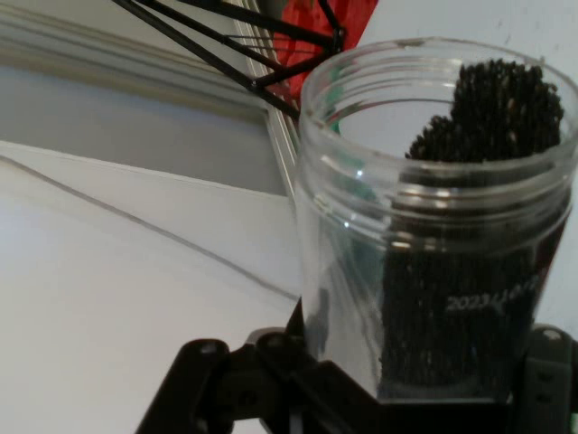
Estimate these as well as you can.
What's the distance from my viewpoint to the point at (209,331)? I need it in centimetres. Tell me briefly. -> Looking through the camera, the point at (209,331) is about 72 centimetres away.
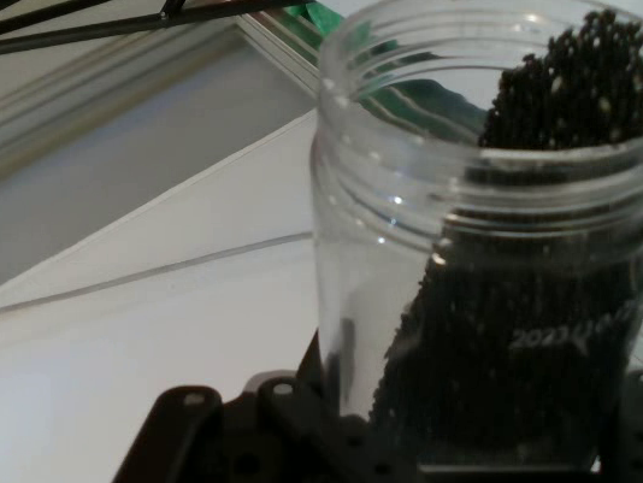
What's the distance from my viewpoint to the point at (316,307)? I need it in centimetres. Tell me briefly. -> Looking through the camera, the point at (316,307) is about 72 centimetres away.
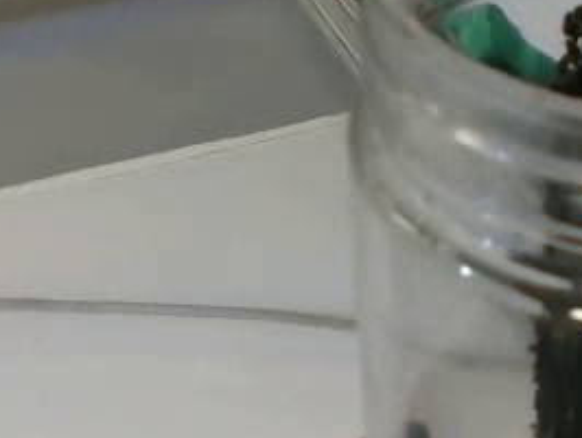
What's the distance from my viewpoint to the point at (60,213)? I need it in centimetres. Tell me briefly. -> Looking through the camera, the point at (60,213) is about 91 centimetres away.
